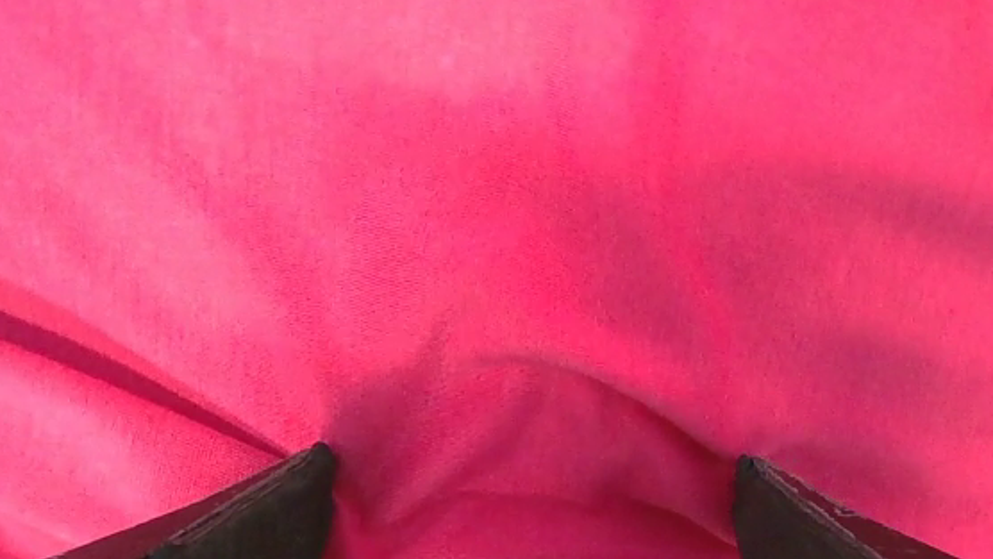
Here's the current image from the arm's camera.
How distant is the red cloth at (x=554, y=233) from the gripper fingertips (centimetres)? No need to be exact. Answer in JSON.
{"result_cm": 5}
